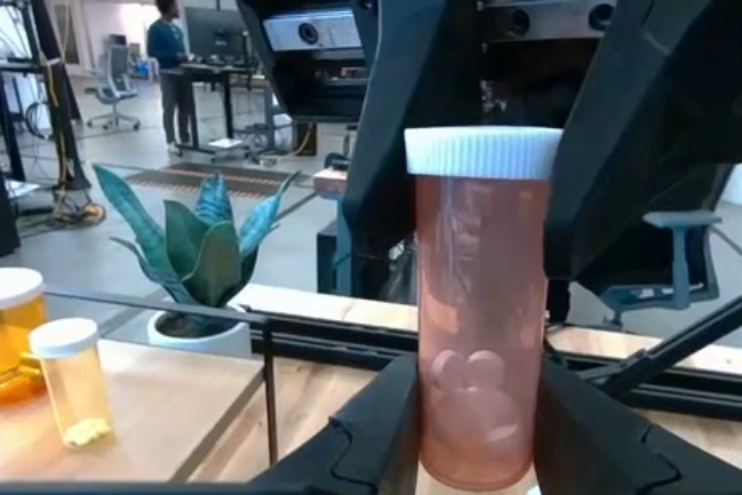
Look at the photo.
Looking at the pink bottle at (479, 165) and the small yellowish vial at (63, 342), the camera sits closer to the pink bottle.
